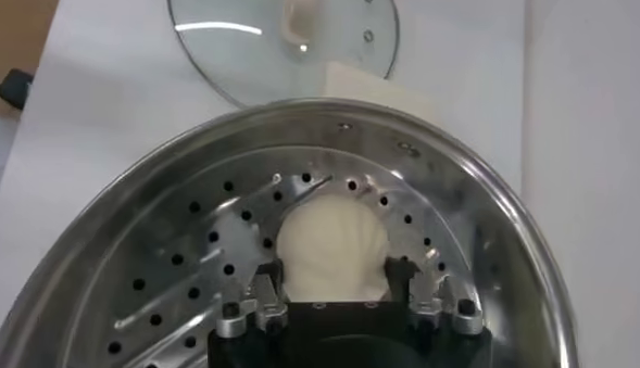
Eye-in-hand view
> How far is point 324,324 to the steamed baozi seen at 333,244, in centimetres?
Roughly 8 centimetres.
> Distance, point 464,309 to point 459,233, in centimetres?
Roughly 12 centimetres.
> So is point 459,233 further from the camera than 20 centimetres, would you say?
Yes.
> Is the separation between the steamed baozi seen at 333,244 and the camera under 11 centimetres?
No.
